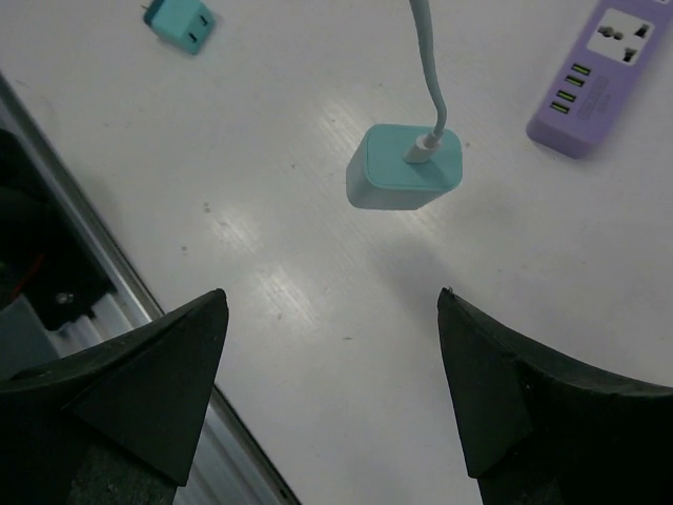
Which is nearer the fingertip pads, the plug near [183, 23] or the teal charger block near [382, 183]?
The teal charger block.

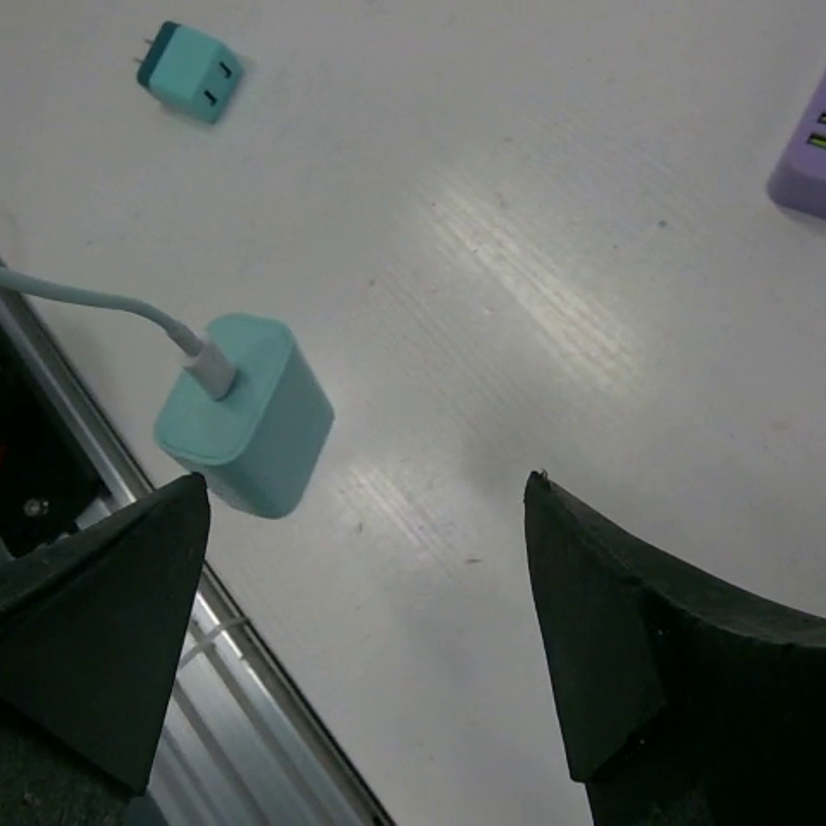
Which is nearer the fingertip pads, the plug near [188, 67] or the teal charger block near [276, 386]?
The teal charger block.

